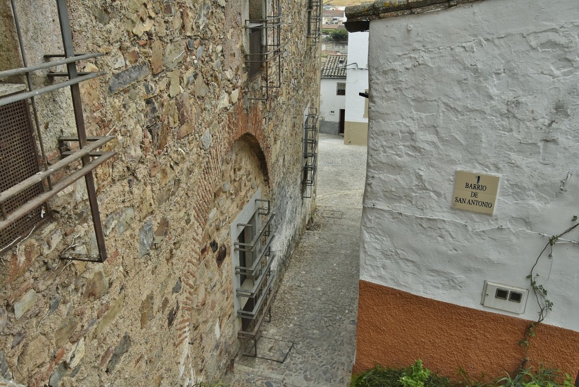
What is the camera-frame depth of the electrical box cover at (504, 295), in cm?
337.1
